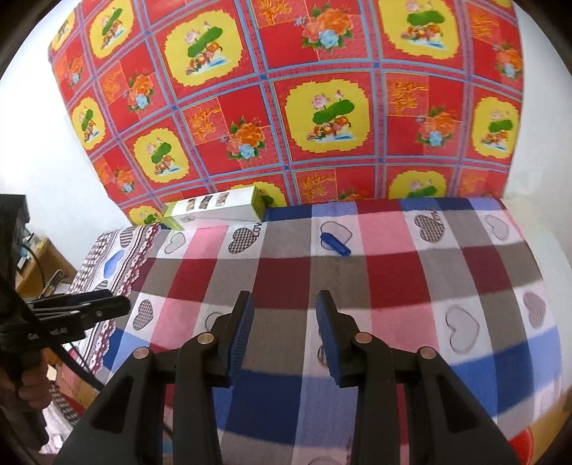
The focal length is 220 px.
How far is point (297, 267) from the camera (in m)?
0.287
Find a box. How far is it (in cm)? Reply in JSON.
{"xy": [241, 205], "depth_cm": 33.1}
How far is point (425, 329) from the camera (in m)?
0.187
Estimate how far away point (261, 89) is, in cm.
23.9
